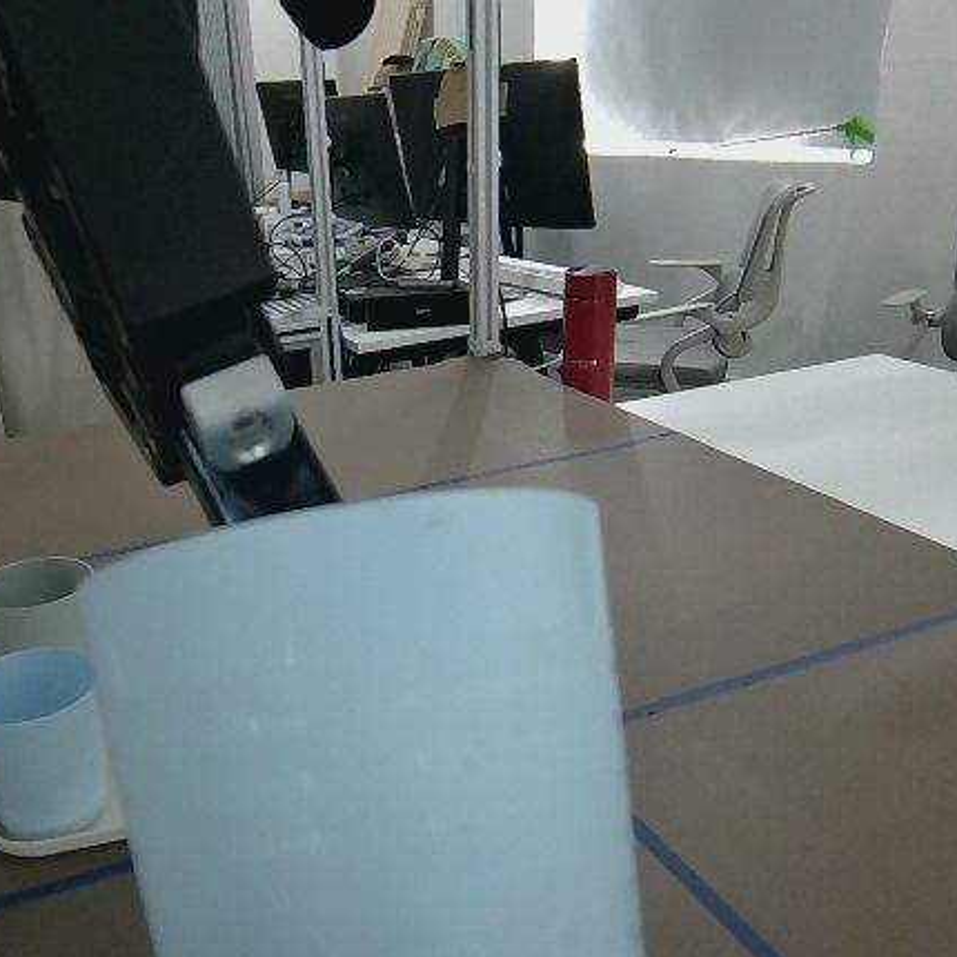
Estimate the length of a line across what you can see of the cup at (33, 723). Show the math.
True span ≈ 10.1 cm
Endpoints: (10, 652), (69, 830)
Apparent span = √((69 - 10)² + (830 - 652)²) = 188 px
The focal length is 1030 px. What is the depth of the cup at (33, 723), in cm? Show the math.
Distance = focal length × true span / apparent span = 1030 × 10.1 / 188 = 55.3 cm
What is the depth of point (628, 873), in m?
0.126
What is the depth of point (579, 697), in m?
0.118
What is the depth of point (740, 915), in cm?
47.2
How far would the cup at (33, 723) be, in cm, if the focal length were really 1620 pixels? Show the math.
Distance = focal length × true span / apparent span = 1620 × 10.1 / 188 = 87.0 cm
